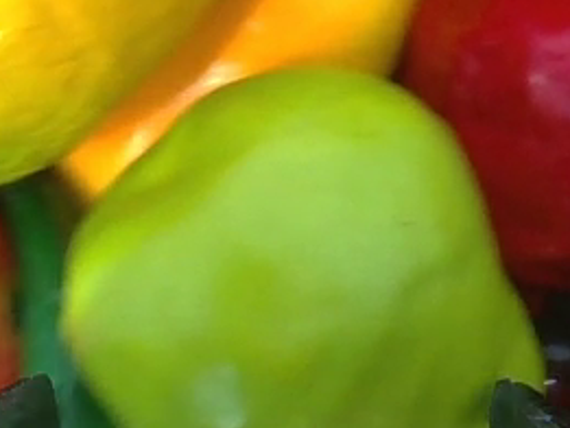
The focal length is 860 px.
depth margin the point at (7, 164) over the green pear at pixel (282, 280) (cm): 2.6
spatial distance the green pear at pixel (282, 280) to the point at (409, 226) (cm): 2.0
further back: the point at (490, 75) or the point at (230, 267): point at (490, 75)
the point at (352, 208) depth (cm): 12.3
